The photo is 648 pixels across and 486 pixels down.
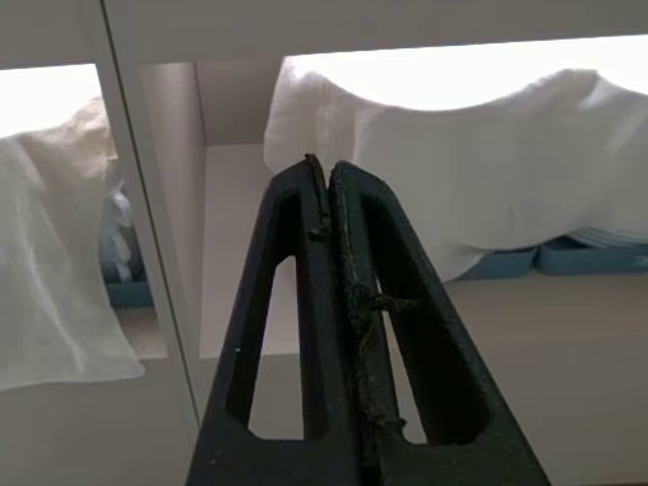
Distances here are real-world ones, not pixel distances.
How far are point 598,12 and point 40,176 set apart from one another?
0.54 meters

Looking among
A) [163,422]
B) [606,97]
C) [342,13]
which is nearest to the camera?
[342,13]

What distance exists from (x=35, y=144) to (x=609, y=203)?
0.60 meters

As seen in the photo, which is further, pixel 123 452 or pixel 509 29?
pixel 123 452

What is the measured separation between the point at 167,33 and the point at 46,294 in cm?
38.9

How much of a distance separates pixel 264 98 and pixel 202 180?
0.13m

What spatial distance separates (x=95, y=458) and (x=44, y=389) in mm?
175

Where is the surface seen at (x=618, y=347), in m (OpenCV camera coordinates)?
(0.324, 0.116, 0.951)

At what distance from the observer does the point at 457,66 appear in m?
0.84

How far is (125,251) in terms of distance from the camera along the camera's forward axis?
0.91m

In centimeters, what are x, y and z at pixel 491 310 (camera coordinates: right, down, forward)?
(18.5, 7.5, 94.9)

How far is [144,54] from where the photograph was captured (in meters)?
0.60

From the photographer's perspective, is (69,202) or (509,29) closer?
(509,29)

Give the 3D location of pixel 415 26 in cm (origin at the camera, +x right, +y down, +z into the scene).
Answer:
(6.3, -15.5, 59.5)

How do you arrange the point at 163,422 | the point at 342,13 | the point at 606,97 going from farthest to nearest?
the point at 163,422 > the point at 606,97 > the point at 342,13

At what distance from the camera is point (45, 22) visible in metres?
0.57

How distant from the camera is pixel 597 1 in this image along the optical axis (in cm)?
59.4

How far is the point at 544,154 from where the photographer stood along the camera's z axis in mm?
850

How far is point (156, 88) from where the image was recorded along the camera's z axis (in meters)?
0.69

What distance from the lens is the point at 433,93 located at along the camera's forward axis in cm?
81.7

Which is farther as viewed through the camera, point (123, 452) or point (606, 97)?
point (123, 452)

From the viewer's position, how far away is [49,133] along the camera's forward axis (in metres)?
0.82

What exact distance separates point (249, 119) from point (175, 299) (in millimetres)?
345
